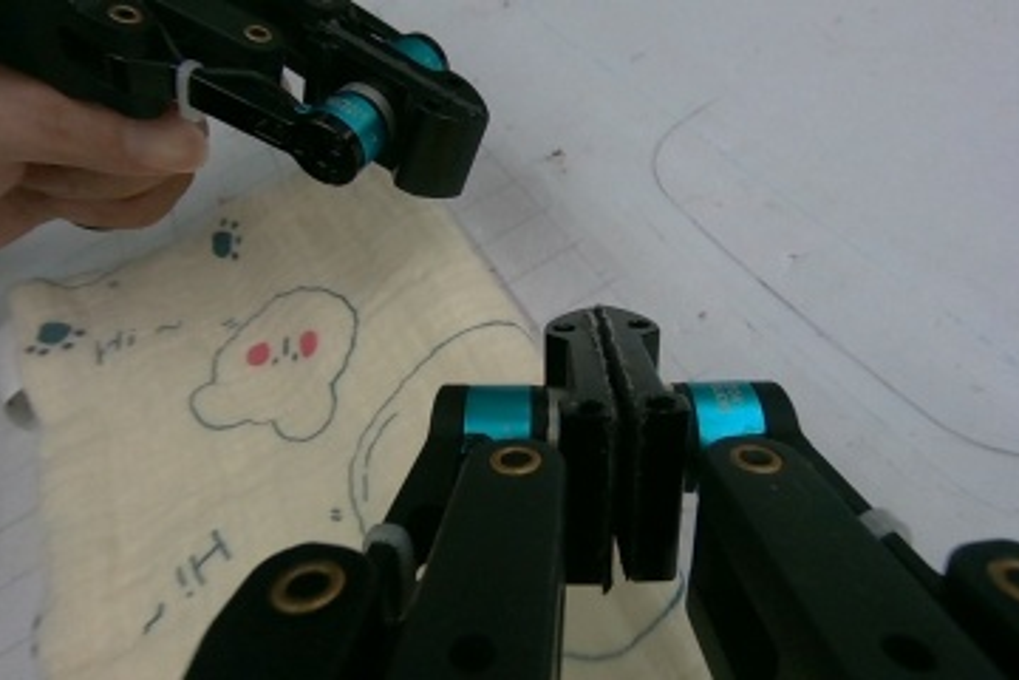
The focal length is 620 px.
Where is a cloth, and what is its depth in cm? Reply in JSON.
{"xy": [239, 364], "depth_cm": 19.1}
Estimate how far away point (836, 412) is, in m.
0.14
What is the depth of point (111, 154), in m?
0.14
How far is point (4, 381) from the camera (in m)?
0.20
